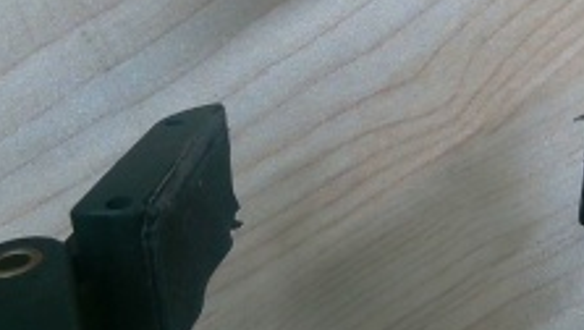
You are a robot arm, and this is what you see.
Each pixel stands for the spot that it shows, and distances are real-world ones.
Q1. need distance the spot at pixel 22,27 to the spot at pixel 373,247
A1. 3.5 inches

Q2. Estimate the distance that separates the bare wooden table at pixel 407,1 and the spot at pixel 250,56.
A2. 1.4 inches

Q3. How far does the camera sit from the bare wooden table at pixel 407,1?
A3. 4.8 inches

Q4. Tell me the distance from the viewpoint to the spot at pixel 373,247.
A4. 4.6 inches

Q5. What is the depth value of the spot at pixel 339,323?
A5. 4.6 inches

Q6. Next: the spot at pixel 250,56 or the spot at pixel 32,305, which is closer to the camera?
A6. The spot at pixel 32,305

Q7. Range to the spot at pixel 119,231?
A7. 2.9 inches

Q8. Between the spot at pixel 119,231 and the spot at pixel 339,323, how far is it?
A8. 2.3 inches

